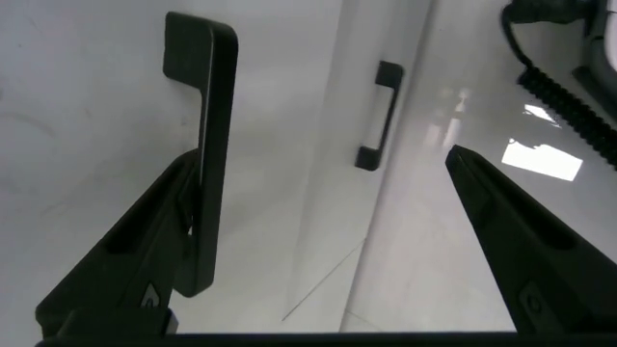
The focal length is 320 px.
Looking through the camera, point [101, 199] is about 9.7 centimeters away.
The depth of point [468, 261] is 46.0 centimeters.
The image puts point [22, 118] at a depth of 7.5 centimeters.
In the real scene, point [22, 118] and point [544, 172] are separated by 48.3 centimeters, point to point.
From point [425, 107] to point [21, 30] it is 44.7 centimeters.
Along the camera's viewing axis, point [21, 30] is 7.1 centimeters out.
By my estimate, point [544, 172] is 39.5 centimeters from the camera.
